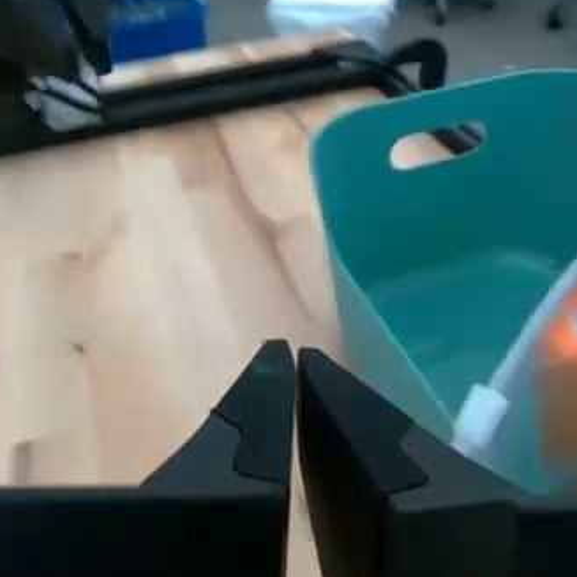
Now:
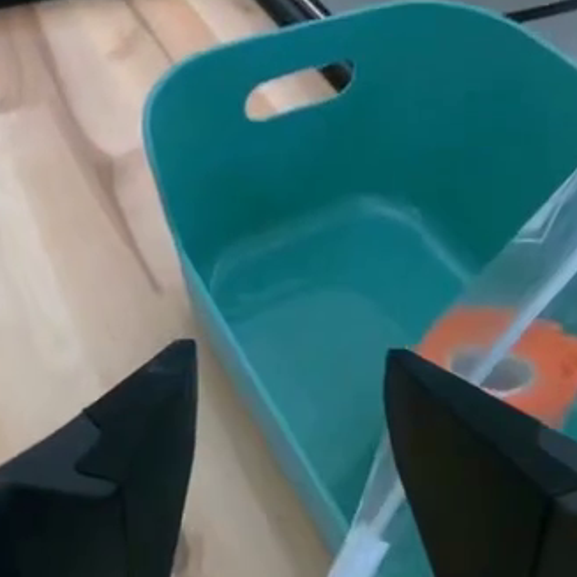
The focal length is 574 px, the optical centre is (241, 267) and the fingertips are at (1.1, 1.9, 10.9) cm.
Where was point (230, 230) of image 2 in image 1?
[381, 268]
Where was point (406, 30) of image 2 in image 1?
[530, 95]
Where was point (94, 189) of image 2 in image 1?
[259, 245]
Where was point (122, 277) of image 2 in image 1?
[280, 308]
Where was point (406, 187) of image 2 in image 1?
[541, 241]
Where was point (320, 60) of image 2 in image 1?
[455, 120]
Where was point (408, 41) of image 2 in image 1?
[532, 104]
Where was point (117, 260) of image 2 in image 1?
[276, 295]
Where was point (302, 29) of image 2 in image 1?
[438, 93]
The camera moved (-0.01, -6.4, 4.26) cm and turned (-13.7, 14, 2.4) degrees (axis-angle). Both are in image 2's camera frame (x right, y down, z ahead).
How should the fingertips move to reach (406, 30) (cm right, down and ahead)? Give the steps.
Match in image 1: (530, 95)
Lens distortion: small
Without the rotation = (530, 95) rotated by (13.7, -14, -2.4) degrees = (380, -56)
Disparity in y = -56 - 30 = -86 px
Pixels from centre = -56 - 267 = -323 px
Depth = (focal length * move down - pixels from centre * move ahead) / disparity = (574 * (-6.4) - (-323) * 4.26) / (-86) = (-3673.6 - (-1375.98)) / (-86) = -2297.62 / (-86) = 26.7 cm
Right of the camera = (x - centre x) * depth / focal length = (406 - 241) * 26.7 / 574 = 7.7 cm
Down from the camera = (y - centre y) * depth / focal length = (30 - 267) * 26.7 / 574 = -11.0 cm
Offset = (right, down, depth) - fingertips = (7.7, -11.0, 26.7) - (1.1, 1.9, 10.9) = (6.6, -12.9, 15.8) cm
Between the fingers? no
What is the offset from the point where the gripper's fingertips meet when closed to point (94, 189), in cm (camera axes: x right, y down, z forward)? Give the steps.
Match in image 1: (259, 245)
Lens distortion: small
Without the rotation = (259, 245) rotated by (13.7, -14, -2.4) degrees = (110, 103)
Disparity in y = 103 - 189 = -86 px
Pixels from centre = 103 - 267 = -164 px
Depth = (focal length * move down - pixels from centre * move ahead) / disparity = (574 * (-6.4) - (-164) * 4.26) / (-86) = (-3673.6 - (-698.64)) / (-86) = -2974.96 / (-86) = 34.6 cm
Right of the camera = (x - centre x) * depth / focal length = (94 - 241) * 34.6 / 574 = -8.9 cm
Down from the camera = (y - centre y) * depth / focal length = (189 - 267) * 34.6 / 574 = -4.7 cm
Offset = (right, down, depth) - fingertips = (-8.9, -4.7, 34.6) - (1.1, 1.9, 10.9) = (-10.0, -6.6, 23.7) cm
Between the fingers? no
